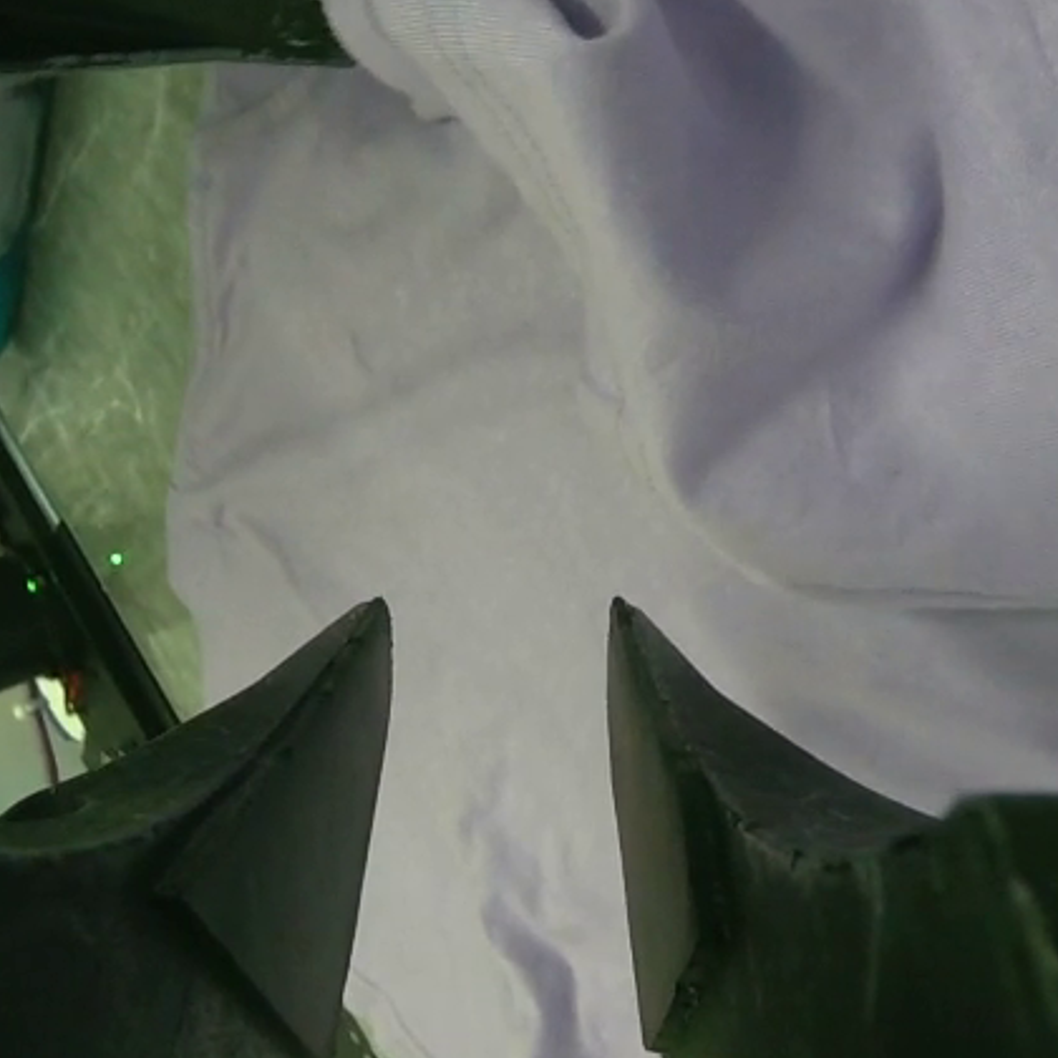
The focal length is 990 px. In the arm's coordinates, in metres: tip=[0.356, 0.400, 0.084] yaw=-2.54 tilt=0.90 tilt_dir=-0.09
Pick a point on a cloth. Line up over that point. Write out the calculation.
Cloth: at (827, 295)
Where the gripper would land: (741, 515)
Offset right in the picture ≈ 0.022 m
Offset up in the picture ≈ 0.046 m
Picture right, in the arm's axes = (cos(yaw), sin(yaw)) = (cos(-2.54), sin(-2.54)) = (-0.824, -0.566)
Picture up, in the arm's axes = (-sin(yaw), cos(yaw)) = (0.566, -0.824)
Move = offset right × picture right + offset up × picture up = 0.022 × (-0.824, -0.566) + 0.046 × (0.566, -0.824) = (0.008, -0.050) m
New position = tip + move = (0.356, 0.400) + (0.008, -0.050) = (0.364, 0.350) m
Distance to move = √(0.008² + (-0.050)²) = 0.051 m
Lined up before the move (within 0.02 m)? 0.051 ≥ 0.02, so no
